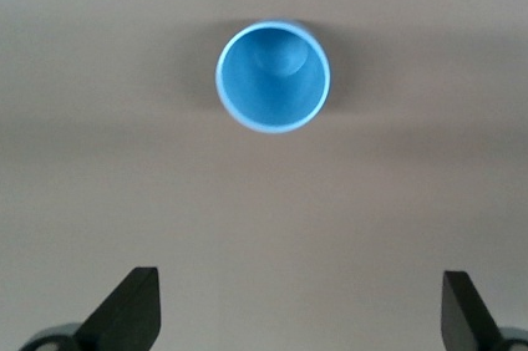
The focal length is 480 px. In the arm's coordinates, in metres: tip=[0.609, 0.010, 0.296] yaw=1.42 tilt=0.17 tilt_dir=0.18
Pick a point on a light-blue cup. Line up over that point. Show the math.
Light-blue cup: pixel (274, 71)
Where the gripper would land: (304, 111)
Error right in the image ≈ -0.027 m
Error up in the image ≈ 0.011 m
Image right, in the arm's axes = (cos(yaw), sin(yaw)) = (cos(1.42), sin(1.42)) = (0.150, 0.989)
Image up, in the arm's axes = (-sin(yaw), cos(yaw)) = (-0.989, 0.150)
Move = error right × image right + error up × image up = -0.027 × (0.150, 0.989) + 0.011 × (-0.989, 0.150) = (-0.015, -0.025) m
Goal = tip + move = (0.609, 0.010) + (-0.015, -0.025) = (0.594, -0.015) m
Distance to move = √((-0.015)² + (-0.025)²) = 0.029 m
Lined up before moving (within 0.02 m)? 0.029 ≥ 0.02, so no
